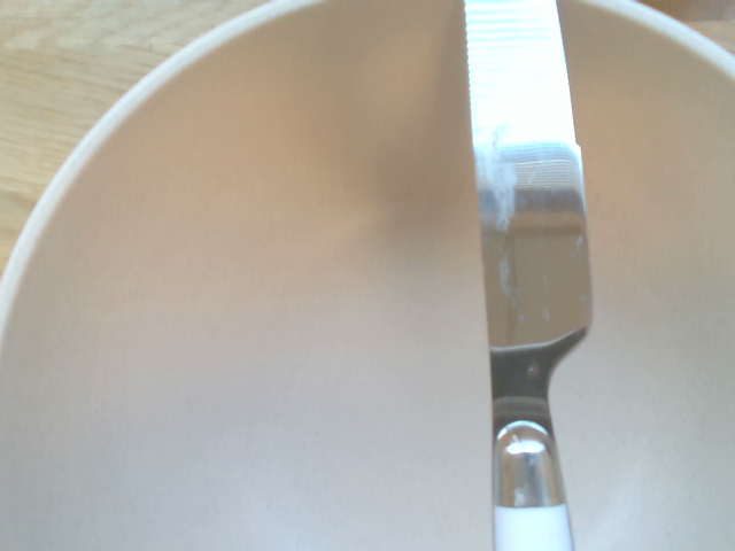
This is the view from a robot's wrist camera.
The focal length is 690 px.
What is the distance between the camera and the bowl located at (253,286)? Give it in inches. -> From where the picture was taken, the bowl located at (253,286) is about 8.8 inches away.
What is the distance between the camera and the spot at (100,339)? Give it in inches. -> From where the picture was taken, the spot at (100,339) is about 7.3 inches away.
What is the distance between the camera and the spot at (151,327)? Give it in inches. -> From where the picture was taken, the spot at (151,327) is about 7.9 inches away.
